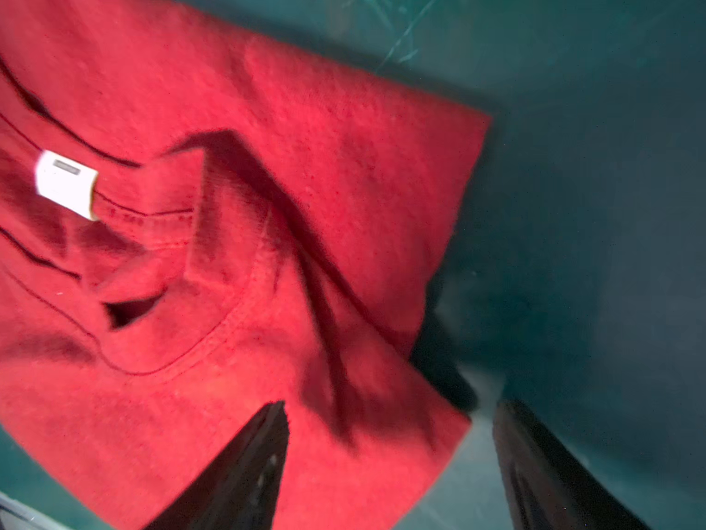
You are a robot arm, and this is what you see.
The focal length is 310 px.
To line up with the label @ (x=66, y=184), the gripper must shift left.
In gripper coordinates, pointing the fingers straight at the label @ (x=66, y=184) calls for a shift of 0.126 m to the left and 0.056 m up.
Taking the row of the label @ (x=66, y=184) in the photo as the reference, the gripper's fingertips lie below it.
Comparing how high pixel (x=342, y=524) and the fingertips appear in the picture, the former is lower.
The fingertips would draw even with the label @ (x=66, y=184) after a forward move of 0.057 m.
